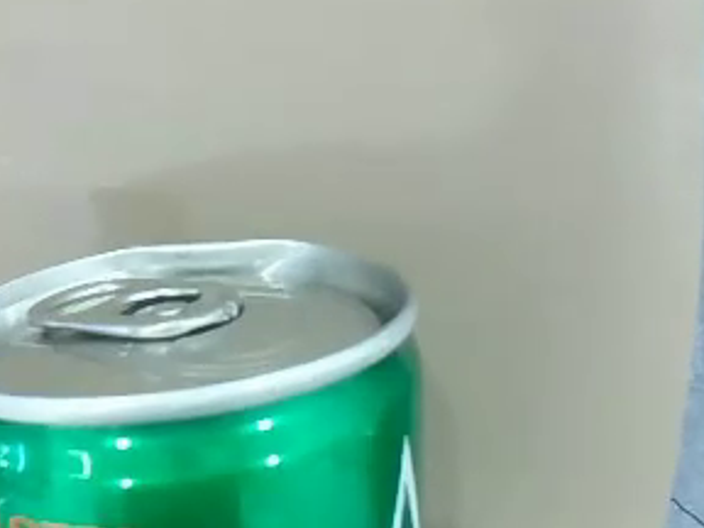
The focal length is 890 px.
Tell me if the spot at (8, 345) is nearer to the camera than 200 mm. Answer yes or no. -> yes
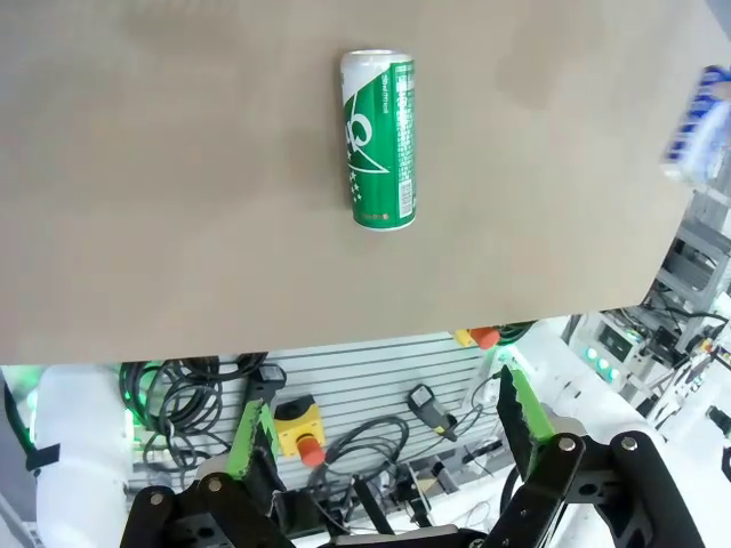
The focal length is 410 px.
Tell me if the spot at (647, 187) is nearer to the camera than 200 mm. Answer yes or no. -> no
